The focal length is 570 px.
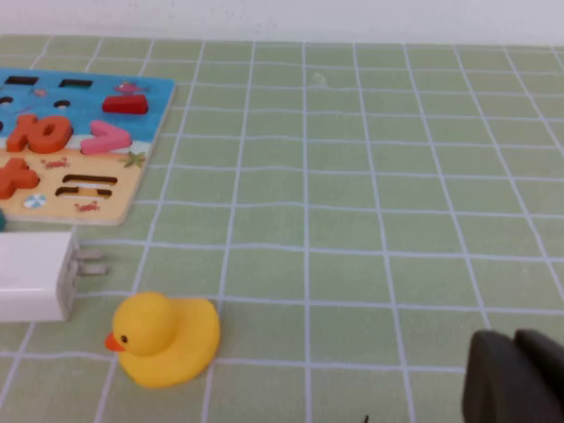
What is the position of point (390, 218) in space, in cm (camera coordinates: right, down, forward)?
(7.5, 0.5, 39.7)

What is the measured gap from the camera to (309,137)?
461mm

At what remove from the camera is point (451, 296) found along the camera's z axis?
34.9 cm

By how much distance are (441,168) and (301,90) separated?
14.8 centimetres

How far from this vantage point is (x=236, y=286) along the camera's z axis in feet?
1.131

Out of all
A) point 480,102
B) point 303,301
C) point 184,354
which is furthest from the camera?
point 480,102

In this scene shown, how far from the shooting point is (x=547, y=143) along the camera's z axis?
47.4 centimetres

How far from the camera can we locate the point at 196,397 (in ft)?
0.955

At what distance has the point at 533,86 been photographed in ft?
1.771

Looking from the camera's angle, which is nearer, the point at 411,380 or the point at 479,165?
the point at 411,380

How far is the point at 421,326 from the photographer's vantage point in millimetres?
332

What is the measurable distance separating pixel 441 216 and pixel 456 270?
4.9 cm

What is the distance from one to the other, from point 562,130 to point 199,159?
12.01 inches

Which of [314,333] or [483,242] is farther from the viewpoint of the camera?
[483,242]

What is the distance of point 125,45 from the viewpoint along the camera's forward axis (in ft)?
1.811

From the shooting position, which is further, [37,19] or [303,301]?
[37,19]

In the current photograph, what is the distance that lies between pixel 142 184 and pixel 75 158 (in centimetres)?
4.9

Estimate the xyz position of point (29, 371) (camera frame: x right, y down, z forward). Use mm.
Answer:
(-130, 83, 295)

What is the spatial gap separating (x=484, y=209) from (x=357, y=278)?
0.119 meters

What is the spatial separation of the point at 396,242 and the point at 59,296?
0.210m

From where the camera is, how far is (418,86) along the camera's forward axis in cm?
52.8

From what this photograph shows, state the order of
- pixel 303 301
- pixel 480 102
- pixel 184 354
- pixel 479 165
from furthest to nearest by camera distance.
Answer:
pixel 480 102 → pixel 479 165 → pixel 303 301 → pixel 184 354

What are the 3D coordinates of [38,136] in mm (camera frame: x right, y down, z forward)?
(-170, -53, 401)
